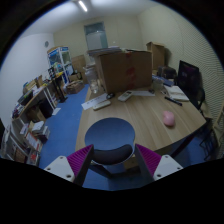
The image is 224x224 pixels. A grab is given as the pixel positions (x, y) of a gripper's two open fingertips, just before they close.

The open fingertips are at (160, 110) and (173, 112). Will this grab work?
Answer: No

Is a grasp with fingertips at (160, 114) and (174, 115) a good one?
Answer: Yes

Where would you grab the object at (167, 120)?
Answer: [[160, 118], [175, 119]]

